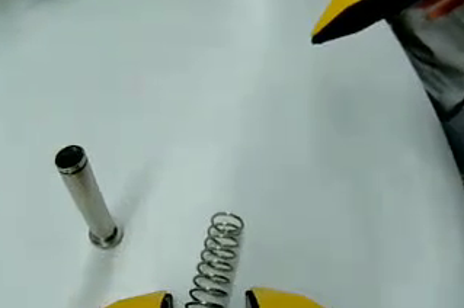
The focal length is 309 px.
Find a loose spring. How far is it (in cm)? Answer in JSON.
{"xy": [215, 264], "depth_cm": 13.8}
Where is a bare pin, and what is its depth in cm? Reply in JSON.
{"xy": [83, 195], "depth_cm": 11.2}
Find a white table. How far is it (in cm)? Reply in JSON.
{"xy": [308, 86], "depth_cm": 23.9}
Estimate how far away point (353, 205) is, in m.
0.162
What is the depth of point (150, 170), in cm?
17.5
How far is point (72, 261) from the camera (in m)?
0.135
